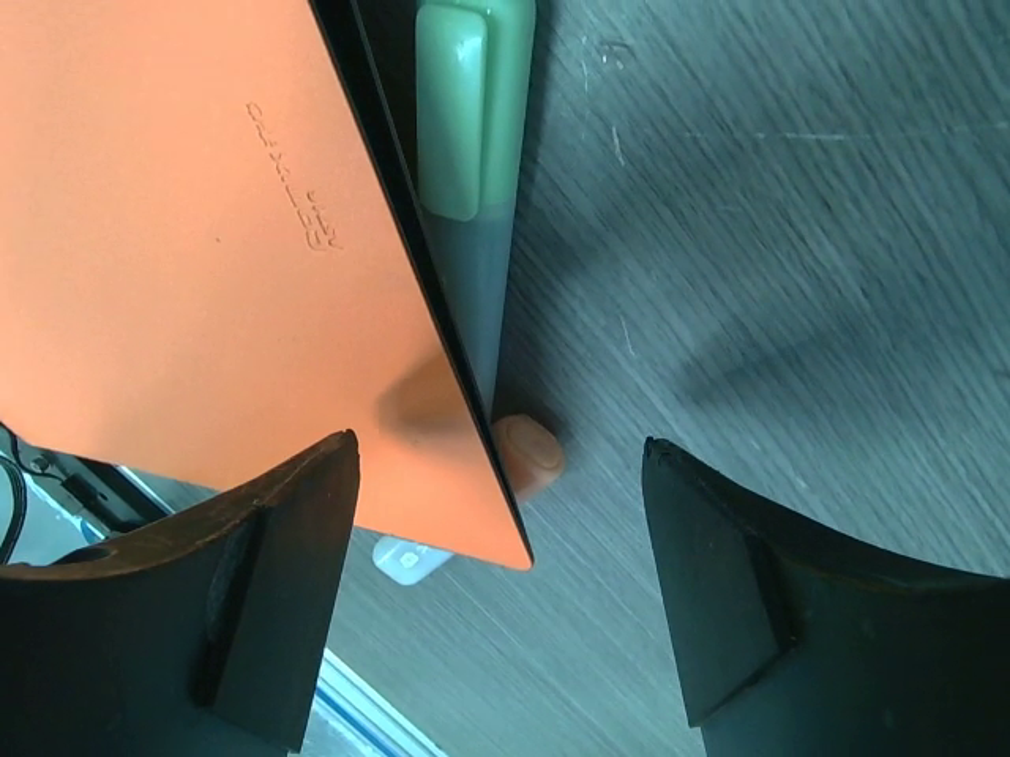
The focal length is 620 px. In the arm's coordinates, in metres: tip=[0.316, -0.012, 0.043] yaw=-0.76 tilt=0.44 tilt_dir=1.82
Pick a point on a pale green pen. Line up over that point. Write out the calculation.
Pale green pen: pixel (475, 43)
Spot straight below the gripper: (495, 452)
Offset right in the picture ≈ -0.010 m
Offset up in the picture ≈ 0.086 m
Picture right, in the arm's axes = (cos(yaw), sin(yaw)) = (cos(-0.76), sin(-0.76)) = (0.725, -0.689)
Picture up, in the arm's axes = (-sin(yaw), cos(yaw)) = (0.689, 0.725)
Move = offset right × picture right + offset up × picture up = -0.010 × (0.725, -0.689) + 0.086 × (0.689, 0.725) = (0.052, 0.069) m
New position = tip + move = (0.316, -0.012) + (0.052, 0.069) = (0.368, 0.057) m
Distance to move = √(0.052² + 0.069²) = 0.086 m
Lined up before the move (within 0.02 m)? 0.086 ≥ 0.02, so no
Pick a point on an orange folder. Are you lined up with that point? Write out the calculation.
Orange folder: pixel (223, 300)
Spot straight below the gripper: (495, 452)
Offset right in the picture ≈ -0.074 m
Offset up in the picture ≈ 0.026 m
Picture right, in the arm's axes = (cos(yaw), sin(yaw)) = (cos(-0.76), sin(-0.76)) = (0.725, -0.689)
Picture up, in the arm's axes = (-sin(yaw), cos(yaw)) = (0.689, 0.725)
Move = offset right × picture right + offset up × picture up = -0.074 × (0.725, -0.689) + 0.026 × (0.689, 0.725) = (-0.036, 0.070) m
New position = tip + move = (0.316, -0.012) + (-0.036, 0.070) = (0.280, 0.058) m
Distance to move = √((-0.036)² + 0.070²) = 0.079 m
Lined up (within 0.02 m)? 0.079 ≥ 0.02, so no
